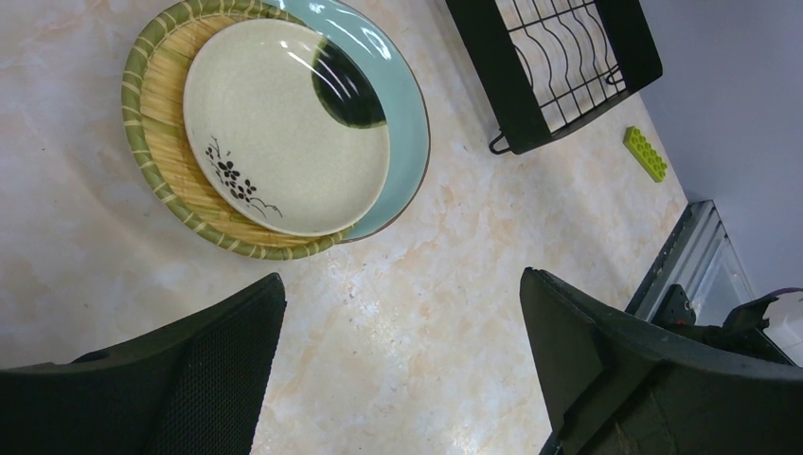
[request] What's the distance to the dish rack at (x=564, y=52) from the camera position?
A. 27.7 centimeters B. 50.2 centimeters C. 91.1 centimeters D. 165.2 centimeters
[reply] B. 50.2 centimeters
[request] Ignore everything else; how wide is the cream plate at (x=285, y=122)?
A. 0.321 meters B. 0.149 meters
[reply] B. 0.149 meters
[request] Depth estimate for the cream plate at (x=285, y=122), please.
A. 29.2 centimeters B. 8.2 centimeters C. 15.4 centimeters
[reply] A. 29.2 centimeters
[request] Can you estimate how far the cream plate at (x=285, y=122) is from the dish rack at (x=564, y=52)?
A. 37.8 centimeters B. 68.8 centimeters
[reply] A. 37.8 centimeters
